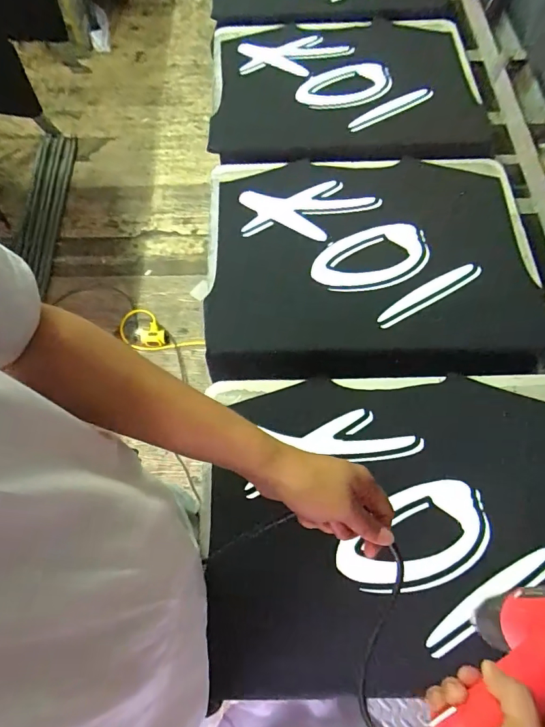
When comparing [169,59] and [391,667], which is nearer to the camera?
[391,667]

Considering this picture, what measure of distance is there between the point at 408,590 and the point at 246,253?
22.74 inches

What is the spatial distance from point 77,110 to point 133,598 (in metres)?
2.377

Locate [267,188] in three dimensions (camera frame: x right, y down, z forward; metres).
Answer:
(-0.011, -0.328, 0.837)

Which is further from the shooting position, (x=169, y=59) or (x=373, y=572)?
(x=169, y=59)

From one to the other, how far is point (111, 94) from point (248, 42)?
4.508ft

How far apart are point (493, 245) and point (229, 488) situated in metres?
0.607

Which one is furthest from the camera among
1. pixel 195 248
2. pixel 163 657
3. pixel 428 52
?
pixel 195 248

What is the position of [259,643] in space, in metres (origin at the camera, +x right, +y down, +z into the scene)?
(-0.017, 0.348, 0.517)

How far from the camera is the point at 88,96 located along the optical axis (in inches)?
84.36

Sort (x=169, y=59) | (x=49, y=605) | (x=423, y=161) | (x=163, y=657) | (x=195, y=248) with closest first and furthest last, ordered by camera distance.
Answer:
(x=49, y=605)
(x=163, y=657)
(x=423, y=161)
(x=195, y=248)
(x=169, y=59)

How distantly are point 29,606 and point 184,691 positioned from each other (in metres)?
0.164

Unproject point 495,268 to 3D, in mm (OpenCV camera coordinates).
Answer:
(369, -155, 750)

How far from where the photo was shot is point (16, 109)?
5.039 ft

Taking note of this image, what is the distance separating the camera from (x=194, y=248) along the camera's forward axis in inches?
68.56

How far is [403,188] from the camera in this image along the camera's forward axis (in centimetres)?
83.3

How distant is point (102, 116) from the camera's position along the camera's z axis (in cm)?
208.5

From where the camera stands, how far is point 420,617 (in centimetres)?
53.1

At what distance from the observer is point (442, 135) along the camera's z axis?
890mm

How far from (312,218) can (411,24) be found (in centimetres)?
62.6

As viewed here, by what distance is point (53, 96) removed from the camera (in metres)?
2.113

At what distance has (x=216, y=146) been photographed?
898 millimetres

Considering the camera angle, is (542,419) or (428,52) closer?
(542,419)
